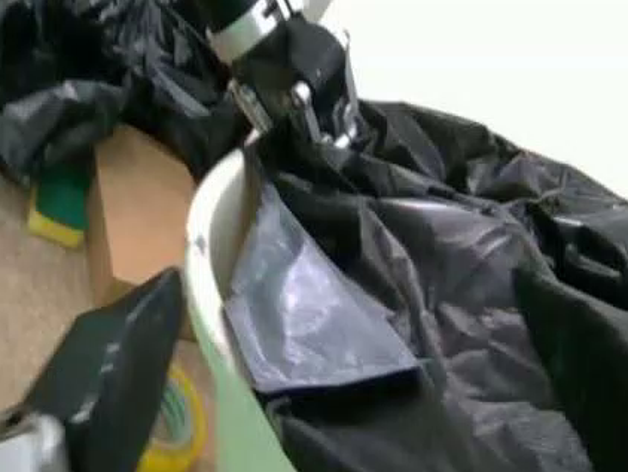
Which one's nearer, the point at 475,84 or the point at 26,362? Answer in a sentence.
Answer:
It's the point at 26,362.
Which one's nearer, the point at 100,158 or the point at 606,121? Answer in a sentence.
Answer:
It's the point at 606,121.
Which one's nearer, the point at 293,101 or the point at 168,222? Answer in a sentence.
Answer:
It's the point at 293,101.
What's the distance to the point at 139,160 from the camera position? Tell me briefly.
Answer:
About 76.9 cm from the camera.
